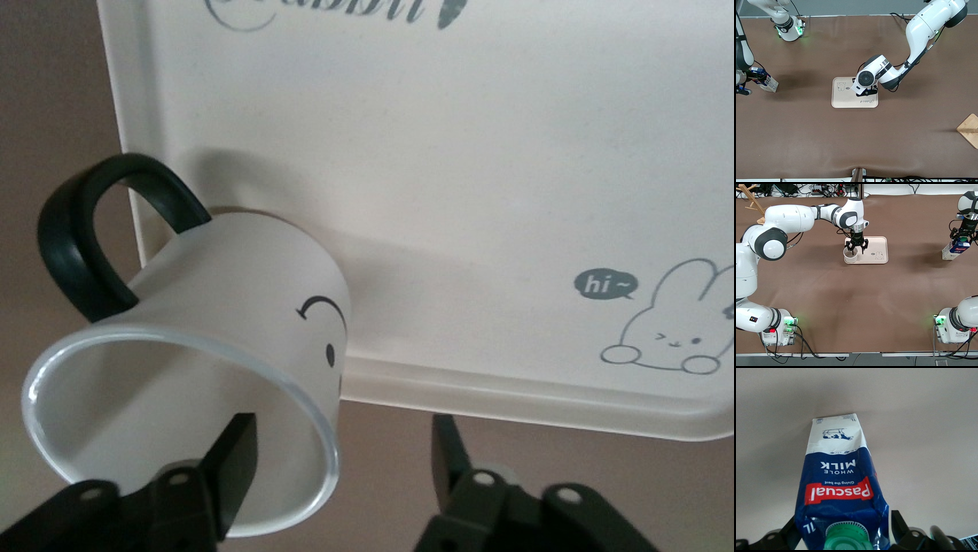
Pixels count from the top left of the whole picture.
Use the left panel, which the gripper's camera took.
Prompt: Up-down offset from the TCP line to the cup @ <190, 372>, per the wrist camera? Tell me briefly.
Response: You need 0.8 inches up.

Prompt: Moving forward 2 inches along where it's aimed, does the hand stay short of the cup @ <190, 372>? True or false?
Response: false

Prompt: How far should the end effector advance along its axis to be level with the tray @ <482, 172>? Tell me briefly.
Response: That'd be 0.7 inches.

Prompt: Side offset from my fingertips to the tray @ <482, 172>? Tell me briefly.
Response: Should be 2.1 inches to the right.

